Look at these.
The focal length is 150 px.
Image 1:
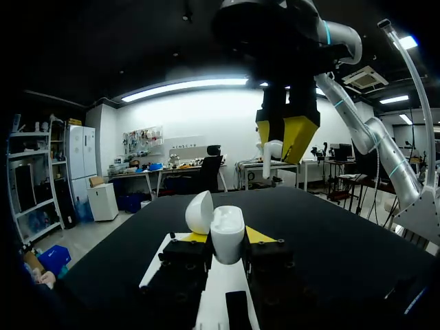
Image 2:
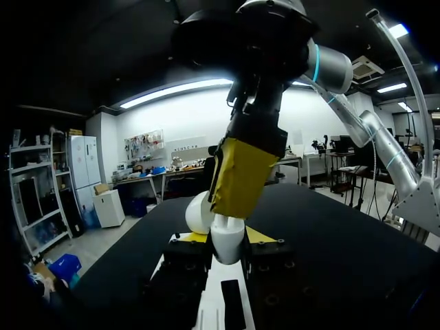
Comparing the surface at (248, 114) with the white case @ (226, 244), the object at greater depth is the white case @ (226, 244).
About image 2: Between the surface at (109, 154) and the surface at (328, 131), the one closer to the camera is the surface at (109, 154).
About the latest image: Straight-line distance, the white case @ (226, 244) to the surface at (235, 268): 0.165 meters.
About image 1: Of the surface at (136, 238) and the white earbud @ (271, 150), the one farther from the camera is the surface at (136, 238).
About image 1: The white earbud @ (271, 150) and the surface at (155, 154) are 3.343 meters apart.
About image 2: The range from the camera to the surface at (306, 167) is 2.966 meters.
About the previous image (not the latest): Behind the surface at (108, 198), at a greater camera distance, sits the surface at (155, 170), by 0.683 meters.
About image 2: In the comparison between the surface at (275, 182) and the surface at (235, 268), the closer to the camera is the surface at (235, 268).
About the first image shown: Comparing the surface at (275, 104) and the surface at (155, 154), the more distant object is the surface at (155, 154).
